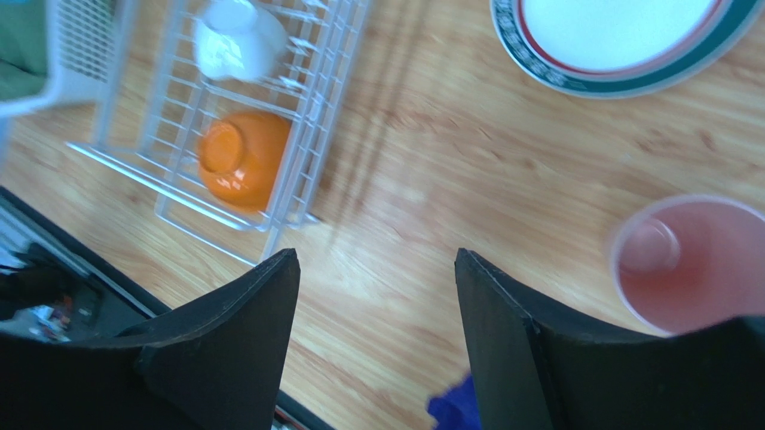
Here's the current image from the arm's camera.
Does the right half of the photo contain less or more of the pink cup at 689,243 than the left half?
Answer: more
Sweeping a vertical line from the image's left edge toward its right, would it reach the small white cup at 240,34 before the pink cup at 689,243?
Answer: yes
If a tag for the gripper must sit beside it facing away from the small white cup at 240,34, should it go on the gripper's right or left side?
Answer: right
